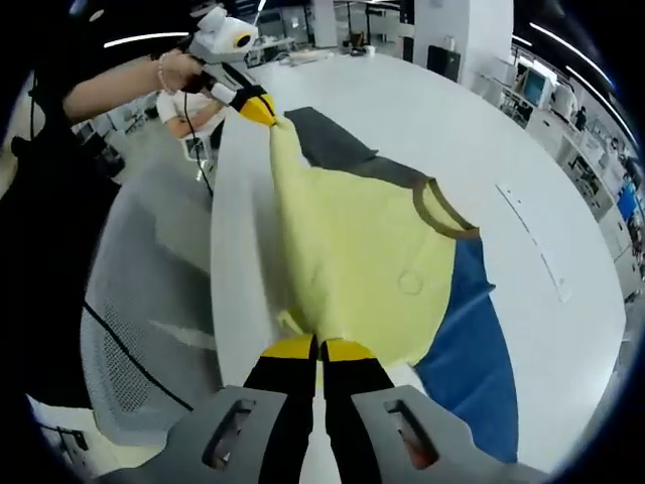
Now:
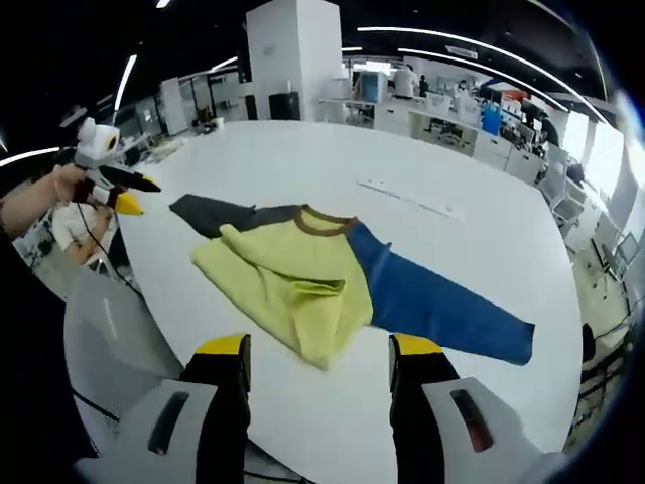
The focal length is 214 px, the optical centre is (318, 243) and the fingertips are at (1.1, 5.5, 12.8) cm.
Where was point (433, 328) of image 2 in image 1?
[461, 405]
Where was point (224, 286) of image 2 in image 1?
[296, 228]
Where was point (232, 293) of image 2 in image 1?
[299, 241]
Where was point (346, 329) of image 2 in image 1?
[388, 359]
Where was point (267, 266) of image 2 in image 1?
[353, 230]
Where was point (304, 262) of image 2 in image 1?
[396, 248]
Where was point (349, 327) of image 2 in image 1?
[392, 358]
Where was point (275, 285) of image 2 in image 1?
[345, 257]
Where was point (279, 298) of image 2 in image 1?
[338, 274]
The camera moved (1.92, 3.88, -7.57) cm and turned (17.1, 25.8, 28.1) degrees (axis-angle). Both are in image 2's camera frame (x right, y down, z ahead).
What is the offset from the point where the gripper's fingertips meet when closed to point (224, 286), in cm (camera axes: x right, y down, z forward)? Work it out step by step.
In image 1: (296, 228)
Lens distortion: too large to triangulate
Depth by eye ≈ 33.1 cm
Right of the camera ≈ -15.9 cm
Down from the camera ≈ 7.4 cm
From the fingertips = (right, down, depth) − fingertips = (-15.9, 7.4, 33.1) − (1.1, 5.5, 12.8) = (-17.0, 1.9, 20.3) cm
Is that point where the fingertips would close? no
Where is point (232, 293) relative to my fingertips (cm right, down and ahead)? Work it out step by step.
In image 1: (299, 241)
Lens distortion: too large to triangulate
Depth by eye ≈ 32.1 cm
Right of the camera ≈ -14.0 cm
Down from the camera ≈ 8.2 cm
From the fingertips = (right, down, depth) − fingertips = (-14.0, 8.2, 32.1) − (1.1, 5.5, 12.8) = (-15.1, 2.7, 19.3) cm
Is that point where the fingertips would close? no
